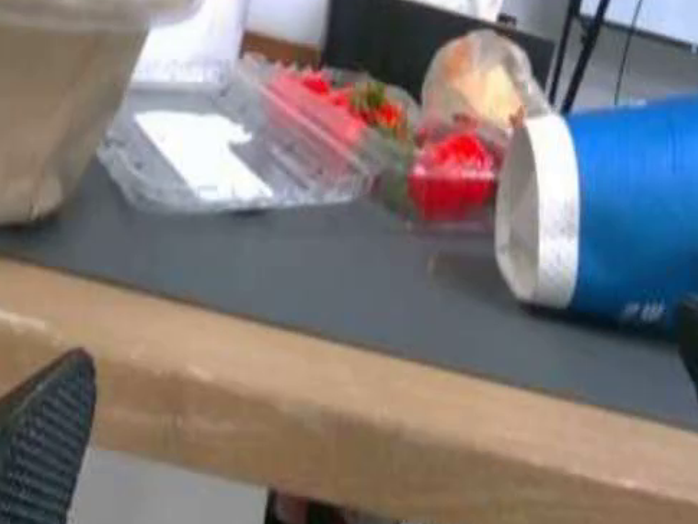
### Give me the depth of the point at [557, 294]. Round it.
Close to 26 cm.

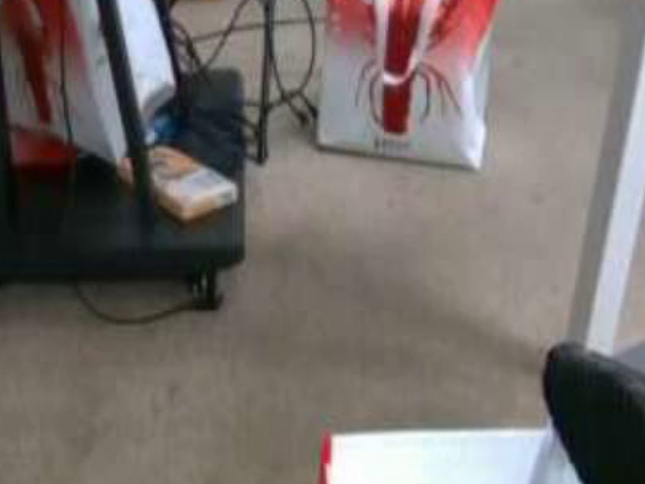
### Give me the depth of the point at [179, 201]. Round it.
Close to 105 cm.

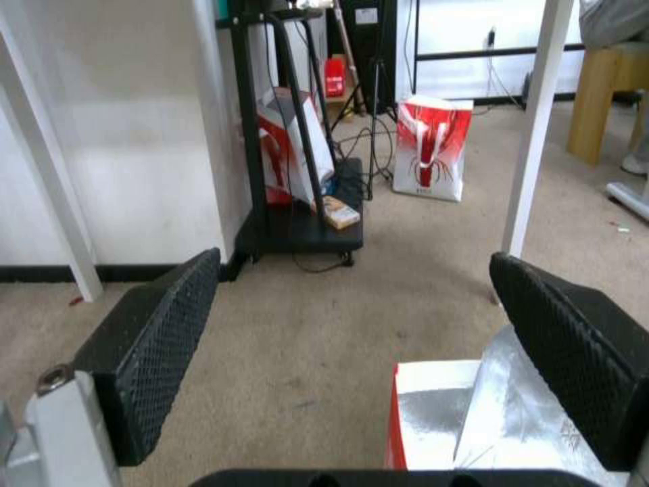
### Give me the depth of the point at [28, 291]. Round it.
Close to 107 cm.

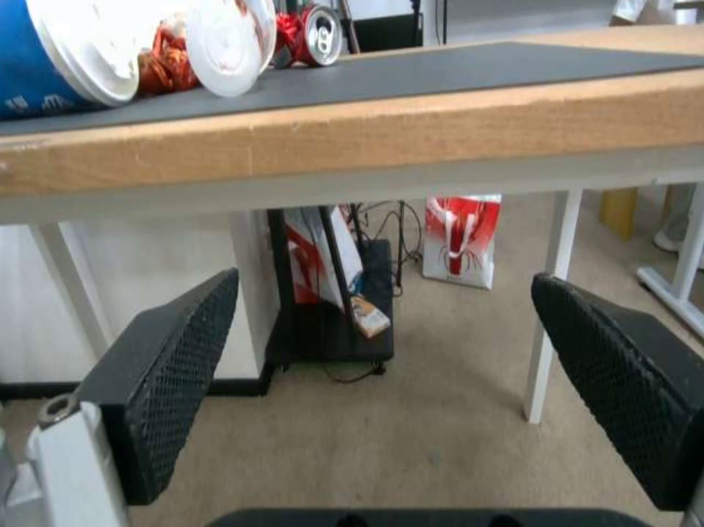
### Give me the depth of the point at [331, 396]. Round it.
Close to 111 cm.

